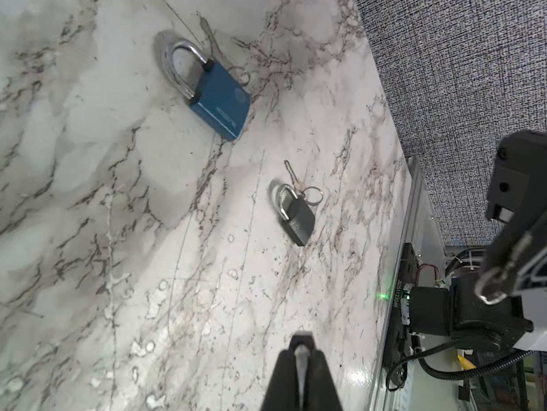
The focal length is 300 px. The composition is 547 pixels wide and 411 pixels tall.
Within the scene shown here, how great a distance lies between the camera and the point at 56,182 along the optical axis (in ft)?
0.46

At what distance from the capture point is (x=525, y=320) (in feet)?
1.09

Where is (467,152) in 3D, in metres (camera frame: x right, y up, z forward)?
(0.389, 0.099, 0.566)

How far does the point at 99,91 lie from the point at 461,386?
3.045 ft

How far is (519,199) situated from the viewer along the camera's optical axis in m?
0.18

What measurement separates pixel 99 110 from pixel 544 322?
1.531ft

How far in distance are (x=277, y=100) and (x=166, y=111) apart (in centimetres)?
11.1

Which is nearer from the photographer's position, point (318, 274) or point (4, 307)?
point (4, 307)

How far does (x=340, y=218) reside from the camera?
33.5 cm

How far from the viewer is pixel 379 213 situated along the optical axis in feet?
1.40

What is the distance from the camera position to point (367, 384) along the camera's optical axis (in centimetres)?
35.0

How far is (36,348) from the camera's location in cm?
13.0

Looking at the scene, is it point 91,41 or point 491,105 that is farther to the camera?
point 491,105

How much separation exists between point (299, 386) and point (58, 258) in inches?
4.55

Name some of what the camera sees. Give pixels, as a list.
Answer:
- small key ring (311, 195)

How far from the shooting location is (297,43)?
0.30 meters

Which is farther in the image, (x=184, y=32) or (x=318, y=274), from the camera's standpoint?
(x=318, y=274)

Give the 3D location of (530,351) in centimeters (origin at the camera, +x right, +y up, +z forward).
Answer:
(32.4, -17.1, 35.7)
